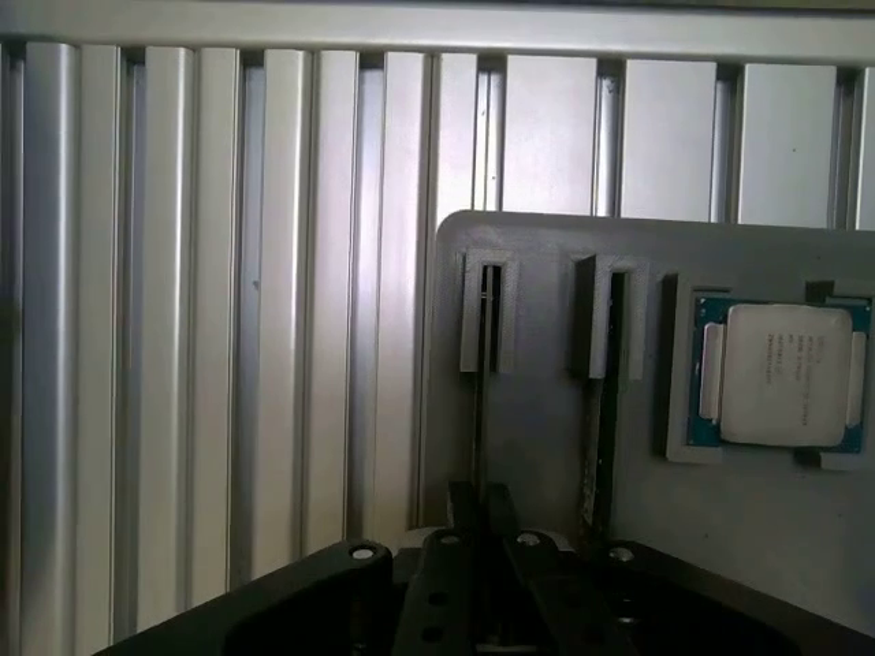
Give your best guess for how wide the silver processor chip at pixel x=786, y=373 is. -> approximately 3.9 cm
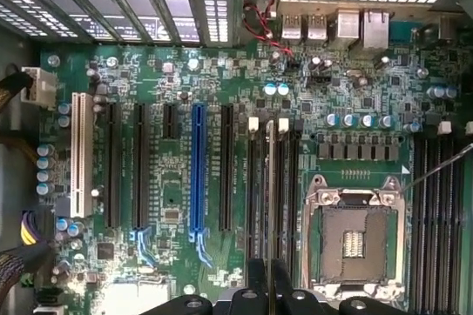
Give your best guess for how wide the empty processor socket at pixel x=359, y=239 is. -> approximately 4.8 cm
